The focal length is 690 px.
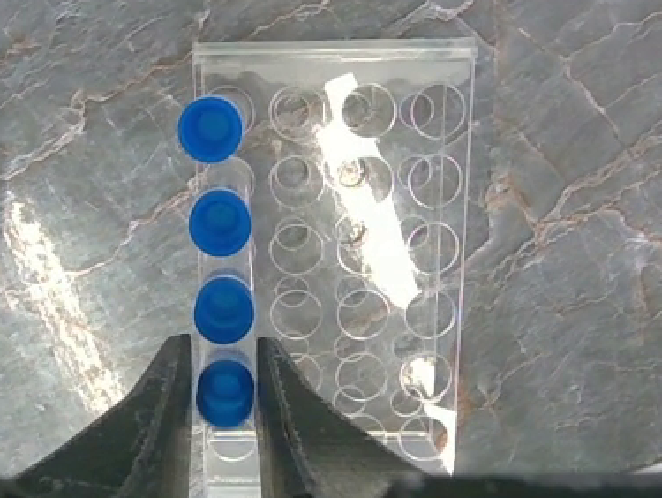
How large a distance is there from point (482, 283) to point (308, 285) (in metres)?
0.058

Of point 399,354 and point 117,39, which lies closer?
point 117,39

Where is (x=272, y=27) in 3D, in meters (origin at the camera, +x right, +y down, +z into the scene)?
(-0.018, -0.069, 0.214)

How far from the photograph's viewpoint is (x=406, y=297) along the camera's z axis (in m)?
0.235

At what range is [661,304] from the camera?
0.245 meters

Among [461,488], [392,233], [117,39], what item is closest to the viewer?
[461,488]

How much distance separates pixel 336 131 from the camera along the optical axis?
22.2 centimetres

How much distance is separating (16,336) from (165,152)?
0.266 ft

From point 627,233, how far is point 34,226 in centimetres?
19.4

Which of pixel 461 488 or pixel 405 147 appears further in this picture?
pixel 405 147

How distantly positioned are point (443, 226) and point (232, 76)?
0.084 meters

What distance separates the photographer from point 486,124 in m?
0.227

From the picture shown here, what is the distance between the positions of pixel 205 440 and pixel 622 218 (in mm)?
157

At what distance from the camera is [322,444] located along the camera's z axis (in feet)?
0.295

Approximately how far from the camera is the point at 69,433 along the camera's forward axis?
0.231 m

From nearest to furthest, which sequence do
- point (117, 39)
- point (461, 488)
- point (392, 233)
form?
1. point (461, 488)
2. point (117, 39)
3. point (392, 233)

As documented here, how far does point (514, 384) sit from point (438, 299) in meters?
0.041

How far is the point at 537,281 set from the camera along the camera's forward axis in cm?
23.9

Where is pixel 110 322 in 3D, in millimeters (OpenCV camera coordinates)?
(-74, 25, 226)

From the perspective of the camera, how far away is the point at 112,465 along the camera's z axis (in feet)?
0.260

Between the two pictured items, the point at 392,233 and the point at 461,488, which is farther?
the point at 392,233

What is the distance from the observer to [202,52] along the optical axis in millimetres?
213

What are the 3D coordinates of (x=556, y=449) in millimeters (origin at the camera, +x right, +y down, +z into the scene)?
(78, 70, 251)
